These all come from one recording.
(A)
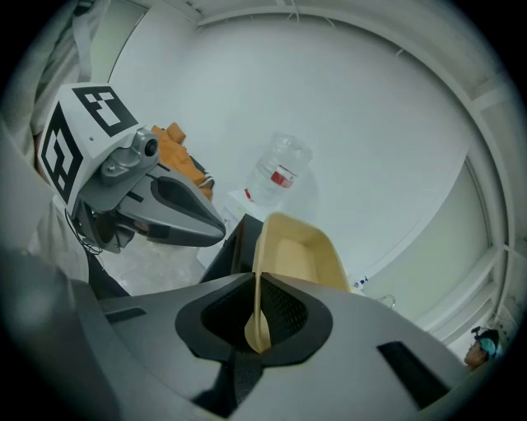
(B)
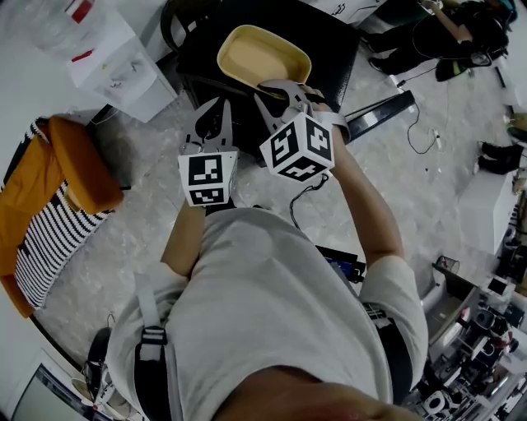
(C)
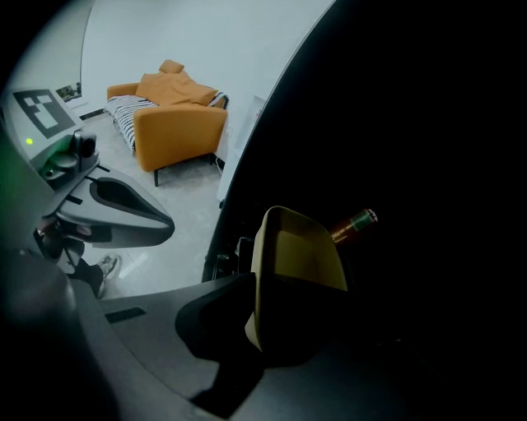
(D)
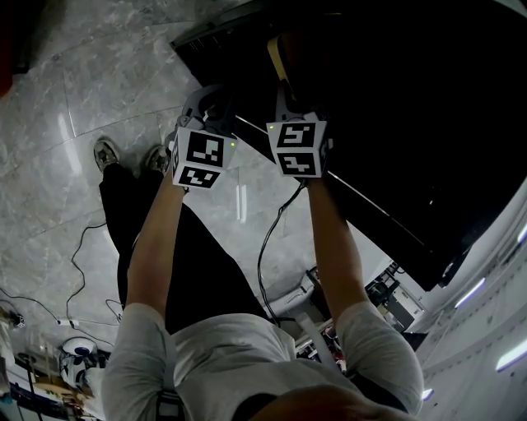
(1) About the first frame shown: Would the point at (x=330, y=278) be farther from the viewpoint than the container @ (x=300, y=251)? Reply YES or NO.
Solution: NO
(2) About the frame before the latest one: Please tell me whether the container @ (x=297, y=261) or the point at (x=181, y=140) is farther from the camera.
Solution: point at (x=181, y=140)
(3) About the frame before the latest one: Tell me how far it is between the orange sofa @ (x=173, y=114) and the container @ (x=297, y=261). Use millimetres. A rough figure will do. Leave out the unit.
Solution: 890
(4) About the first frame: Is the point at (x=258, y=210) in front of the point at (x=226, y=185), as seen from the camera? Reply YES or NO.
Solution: YES
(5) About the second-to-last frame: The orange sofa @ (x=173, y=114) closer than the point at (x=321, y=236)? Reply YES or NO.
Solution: NO
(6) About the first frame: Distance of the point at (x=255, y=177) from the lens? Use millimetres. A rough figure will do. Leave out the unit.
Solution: 727
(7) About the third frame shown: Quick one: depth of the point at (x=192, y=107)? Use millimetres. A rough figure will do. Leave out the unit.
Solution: 583
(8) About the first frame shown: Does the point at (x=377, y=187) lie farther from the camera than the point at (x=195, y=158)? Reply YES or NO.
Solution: NO
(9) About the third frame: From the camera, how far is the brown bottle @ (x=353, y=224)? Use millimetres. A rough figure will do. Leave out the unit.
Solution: 195
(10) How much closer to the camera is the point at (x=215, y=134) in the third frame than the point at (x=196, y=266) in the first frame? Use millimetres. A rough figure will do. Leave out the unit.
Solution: 167
